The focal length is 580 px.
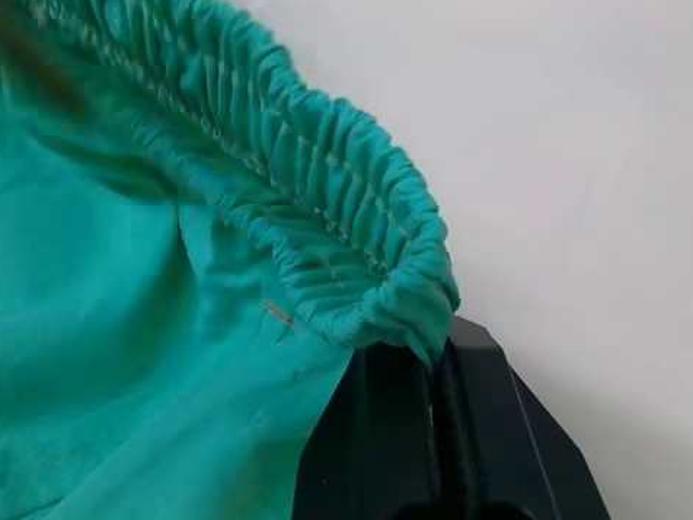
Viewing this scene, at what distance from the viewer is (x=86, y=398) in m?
0.130

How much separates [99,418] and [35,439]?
1.6 cm

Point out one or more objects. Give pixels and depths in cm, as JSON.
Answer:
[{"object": "elastic", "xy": [335, 203], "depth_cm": 9.1}]

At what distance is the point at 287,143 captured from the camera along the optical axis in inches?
3.68

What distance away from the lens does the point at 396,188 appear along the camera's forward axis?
7.8 centimetres

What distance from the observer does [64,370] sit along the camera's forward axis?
13.0 centimetres

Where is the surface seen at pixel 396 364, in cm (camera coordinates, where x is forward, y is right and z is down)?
(7.0, 0.6, 1.3)

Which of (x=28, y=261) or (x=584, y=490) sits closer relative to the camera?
(x=584, y=490)

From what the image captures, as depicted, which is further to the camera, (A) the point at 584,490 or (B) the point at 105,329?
(B) the point at 105,329

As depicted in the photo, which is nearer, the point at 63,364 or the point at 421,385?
the point at 421,385

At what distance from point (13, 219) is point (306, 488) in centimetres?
12.1

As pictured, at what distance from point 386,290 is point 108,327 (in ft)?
0.275

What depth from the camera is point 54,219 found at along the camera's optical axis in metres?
0.144

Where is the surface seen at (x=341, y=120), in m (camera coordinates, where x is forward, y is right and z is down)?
(0.085, -0.001, -0.020)

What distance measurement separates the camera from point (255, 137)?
0.102m

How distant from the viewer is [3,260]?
0.142 meters

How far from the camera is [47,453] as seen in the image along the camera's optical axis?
0.126 meters

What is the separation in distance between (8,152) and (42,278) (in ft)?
0.123
